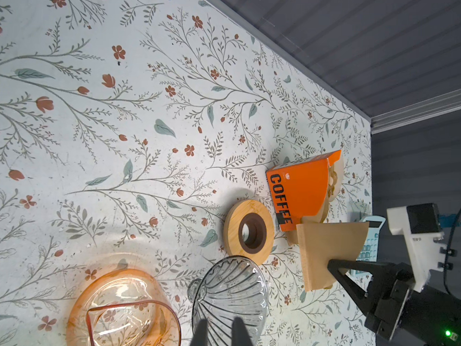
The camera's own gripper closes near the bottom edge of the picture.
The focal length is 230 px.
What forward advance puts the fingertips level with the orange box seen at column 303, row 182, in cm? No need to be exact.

approximately 29 cm

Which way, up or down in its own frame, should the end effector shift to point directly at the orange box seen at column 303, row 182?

down

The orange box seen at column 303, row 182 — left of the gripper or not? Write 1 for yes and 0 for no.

0

